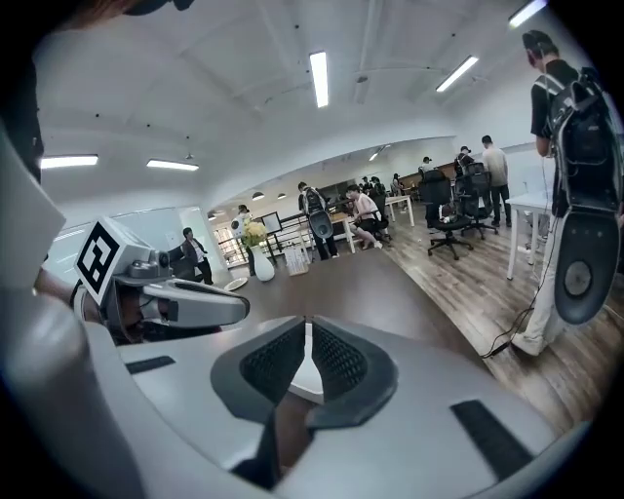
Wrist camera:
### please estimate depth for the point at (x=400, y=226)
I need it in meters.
3.33

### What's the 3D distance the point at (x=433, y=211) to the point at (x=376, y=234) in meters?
1.17

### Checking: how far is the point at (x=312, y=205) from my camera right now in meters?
2.27

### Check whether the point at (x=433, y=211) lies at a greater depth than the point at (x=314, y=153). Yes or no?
no

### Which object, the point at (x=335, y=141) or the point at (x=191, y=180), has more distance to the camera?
point at (x=191, y=180)

